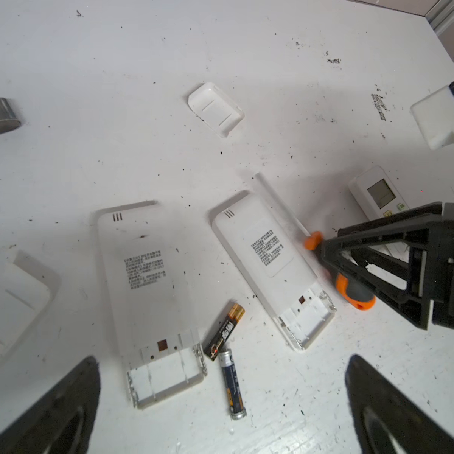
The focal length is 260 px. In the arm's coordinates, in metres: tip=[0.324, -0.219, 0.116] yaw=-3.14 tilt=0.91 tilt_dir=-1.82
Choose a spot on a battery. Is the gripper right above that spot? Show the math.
Battery: pixel (226, 356)
Going straight down, the gripper lands at: (176, 355)
Gap right in the image ≈ 0.038 m
Gap up in the image ≈ -0.002 m
Image right, in the arm's axes = (cos(yaw), sin(yaw)) = (cos(-3.14), sin(-3.14)) = (-1.000, -0.002)
Image up, in the arm's axes = (-sin(yaw), cos(yaw)) = (0.002, -1.000)
Move = gap right × image right + gap up × image up = 0.038 × (-1.000, -0.002) + (-0.002) × (0.002, -1.000) = (-0.038, 0.002) m
New position = tip + move = (0.324, -0.219) + (-0.038, 0.002) = (0.286, -0.217) m
Distance to move = √((-0.038)² + 0.002²) = 0.038 m
Lined up (within 0.02 m)? 0.038 ≥ 0.02, so no
